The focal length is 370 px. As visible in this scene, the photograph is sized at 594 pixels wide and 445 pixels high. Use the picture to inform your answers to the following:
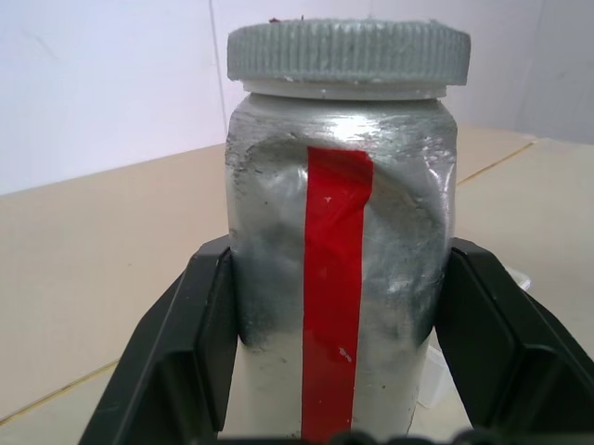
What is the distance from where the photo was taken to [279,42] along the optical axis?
0.06 meters

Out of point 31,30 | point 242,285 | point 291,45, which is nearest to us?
point 291,45

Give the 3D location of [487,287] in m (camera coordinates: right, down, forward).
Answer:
(0.035, 0.012, 0.067)

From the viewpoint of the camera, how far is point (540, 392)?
6.1 cm

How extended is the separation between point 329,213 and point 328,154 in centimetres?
1.0

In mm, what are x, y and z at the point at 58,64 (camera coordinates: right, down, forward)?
(-321, -215, 486)

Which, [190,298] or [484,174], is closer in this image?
[190,298]

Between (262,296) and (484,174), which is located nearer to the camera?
(262,296)

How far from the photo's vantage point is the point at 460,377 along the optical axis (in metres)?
0.07

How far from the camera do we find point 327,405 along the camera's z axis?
80 millimetres

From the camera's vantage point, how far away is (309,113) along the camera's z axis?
63 mm

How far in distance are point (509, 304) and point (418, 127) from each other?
3.5 cm

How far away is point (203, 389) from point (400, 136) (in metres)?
0.06

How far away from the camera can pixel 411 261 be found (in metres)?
0.07

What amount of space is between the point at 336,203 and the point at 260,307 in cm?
2.9

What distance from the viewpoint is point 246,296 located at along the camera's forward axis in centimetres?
8.0

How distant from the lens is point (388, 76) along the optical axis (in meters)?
0.06

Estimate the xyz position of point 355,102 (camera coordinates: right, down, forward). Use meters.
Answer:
(0.010, -0.021, 0.062)

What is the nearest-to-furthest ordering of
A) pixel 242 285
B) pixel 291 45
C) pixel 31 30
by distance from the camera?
pixel 291 45
pixel 242 285
pixel 31 30

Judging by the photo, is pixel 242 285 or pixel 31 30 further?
pixel 31 30

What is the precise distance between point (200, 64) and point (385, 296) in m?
0.64

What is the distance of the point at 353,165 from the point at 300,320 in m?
0.03

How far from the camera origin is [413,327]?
0.08 meters
